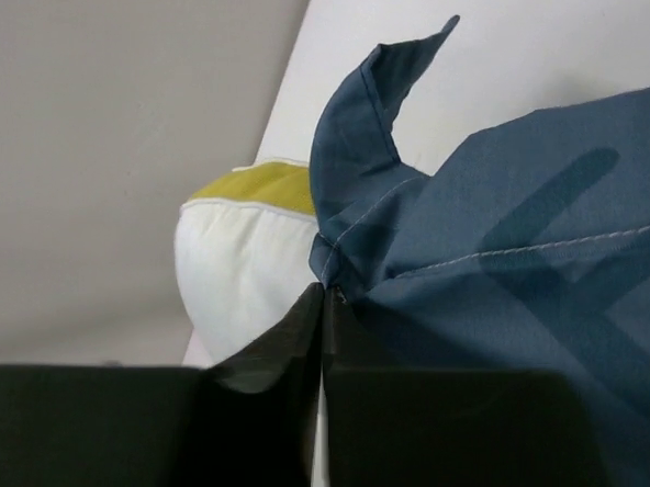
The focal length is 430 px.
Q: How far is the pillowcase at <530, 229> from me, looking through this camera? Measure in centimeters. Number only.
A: 14.4
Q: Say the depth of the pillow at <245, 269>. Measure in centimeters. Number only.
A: 18.2
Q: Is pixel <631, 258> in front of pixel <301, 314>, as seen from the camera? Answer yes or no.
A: No.
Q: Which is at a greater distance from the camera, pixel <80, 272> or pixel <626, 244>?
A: pixel <80, 272>
